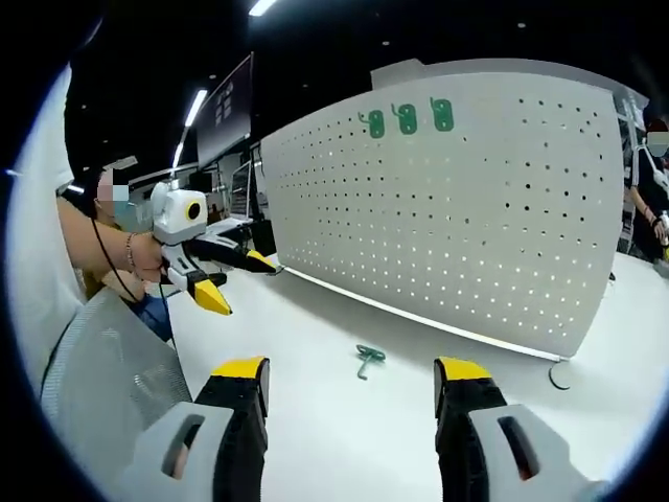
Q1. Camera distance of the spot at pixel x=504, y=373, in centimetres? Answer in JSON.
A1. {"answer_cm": 21.0}

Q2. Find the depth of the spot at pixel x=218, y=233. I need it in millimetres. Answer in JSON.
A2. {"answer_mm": 735}

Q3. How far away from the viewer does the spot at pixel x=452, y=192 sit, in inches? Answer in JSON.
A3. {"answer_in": 9.9}

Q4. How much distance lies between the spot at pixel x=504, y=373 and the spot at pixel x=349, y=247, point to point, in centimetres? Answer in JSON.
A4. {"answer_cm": 33.5}

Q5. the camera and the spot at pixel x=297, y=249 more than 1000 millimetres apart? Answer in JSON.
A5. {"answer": false}

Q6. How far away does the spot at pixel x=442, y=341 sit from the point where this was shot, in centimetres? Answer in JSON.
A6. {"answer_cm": 30.0}

